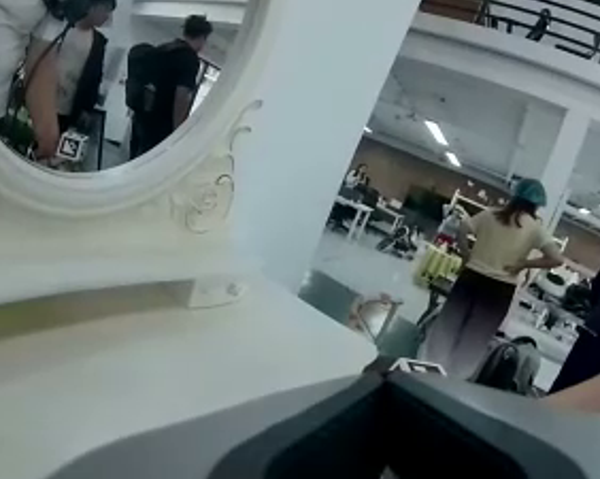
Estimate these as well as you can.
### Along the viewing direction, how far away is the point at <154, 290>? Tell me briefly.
63.0 centimeters from the camera.

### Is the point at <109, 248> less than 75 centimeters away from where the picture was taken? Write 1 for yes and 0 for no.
1

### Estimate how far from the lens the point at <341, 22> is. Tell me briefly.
Estimated at 74.9 centimeters.

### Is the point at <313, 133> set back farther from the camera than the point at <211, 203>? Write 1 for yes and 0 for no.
1

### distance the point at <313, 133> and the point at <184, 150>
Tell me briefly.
Straight line: 43.0 centimeters.

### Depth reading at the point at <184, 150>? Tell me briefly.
59.5 centimeters or so.

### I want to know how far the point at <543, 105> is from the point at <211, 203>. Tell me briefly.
313.4 centimeters

